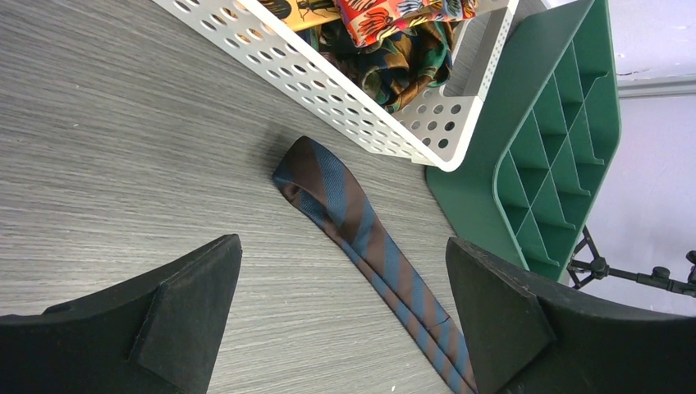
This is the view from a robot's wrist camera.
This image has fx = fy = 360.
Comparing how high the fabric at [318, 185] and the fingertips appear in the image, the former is higher.
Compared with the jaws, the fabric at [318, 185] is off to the left.
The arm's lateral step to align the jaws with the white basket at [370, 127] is 19 millimeters right.
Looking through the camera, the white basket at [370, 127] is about 243 millimeters away.
